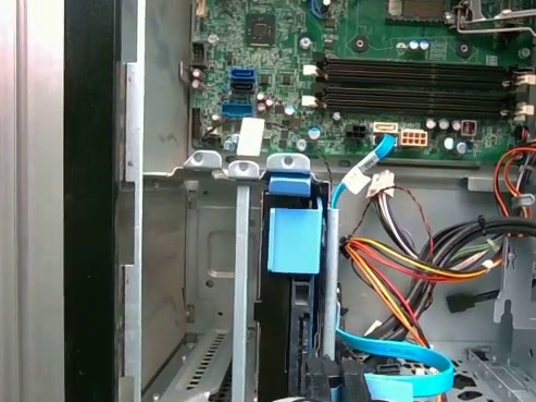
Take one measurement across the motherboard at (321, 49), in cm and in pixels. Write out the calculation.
Real size: about 23.9 cm
Edges: (193, 44), (531, 58)
Size in pixels = sqrt((531 - 193)^2 + (58 - 44)^2) = 338 px
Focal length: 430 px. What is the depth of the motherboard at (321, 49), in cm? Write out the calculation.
Distance from the camera = focal length * real size / size in pixels = 430 * 23.9 / 338 = 30.4 cm
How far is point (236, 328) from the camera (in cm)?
17.9
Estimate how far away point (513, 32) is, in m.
0.300
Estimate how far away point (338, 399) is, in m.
0.141
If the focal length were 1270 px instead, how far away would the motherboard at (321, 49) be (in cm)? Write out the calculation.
Distance from the camera = focal length * real size / size in pixels = 1270 * 23.9 / 338 = 89.8 cm
